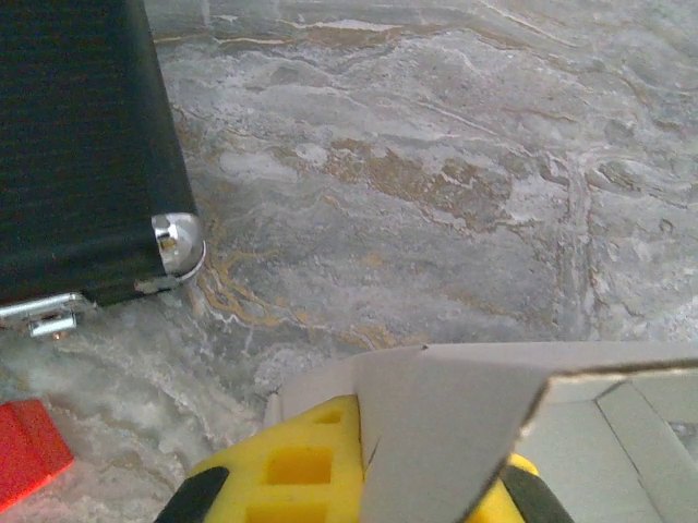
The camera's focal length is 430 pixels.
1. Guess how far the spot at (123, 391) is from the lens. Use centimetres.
That's 17.5 cm.
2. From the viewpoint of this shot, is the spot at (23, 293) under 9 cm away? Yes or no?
no
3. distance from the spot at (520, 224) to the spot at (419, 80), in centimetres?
Approximately 11.1 cm.
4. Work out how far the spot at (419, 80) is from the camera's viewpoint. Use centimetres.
26.7 cm, roughly.
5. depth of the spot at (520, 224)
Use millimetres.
Estimated at 267 mm.
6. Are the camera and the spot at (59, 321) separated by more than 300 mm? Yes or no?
no
